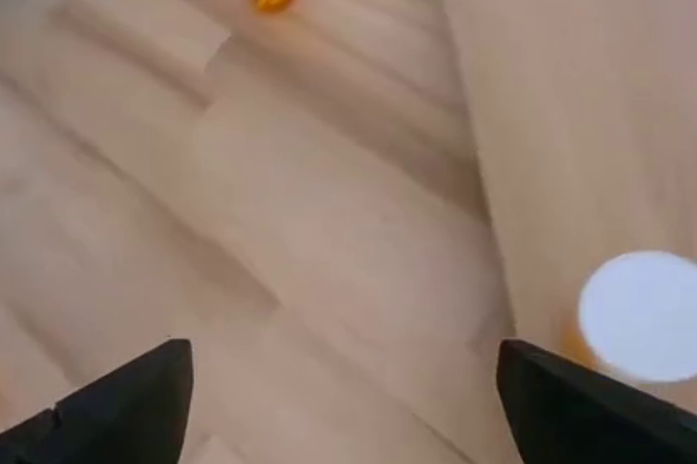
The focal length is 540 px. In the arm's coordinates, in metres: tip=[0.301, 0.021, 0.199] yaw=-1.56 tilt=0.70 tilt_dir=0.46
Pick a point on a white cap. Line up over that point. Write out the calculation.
White cap: pixel (656, 304)
Spot straight below the gripper: (448, 390)
Gap right in the picture ≈ 0.080 m
Gap up in the picture ≈ 0.024 m
Picture right, in the arm's axes = (cos(yaw), sin(yaw)) = (cos(-1.56), sin(-1.56)) = (0.011, -1.000)
Picture up, in the arm's axes = (-sin(yaw), cos(yaw)) = (1.000, 0.011)
Move = gap right × picture right + gap up × picture up = 0.080 × (0.011, -1.000) + 0.024 × (1.000, 0.011) = (0.025, -0.080) m
Target = tip + move = (0.301, 0.021) + (0.025, -0.080) = (0.326, -0.059) m
Length of the move = √(0.025² + (-0.080)²) = 0.084 m
Lined up already (within 0.02 m)? 0.084 ≥ 0.02, so no
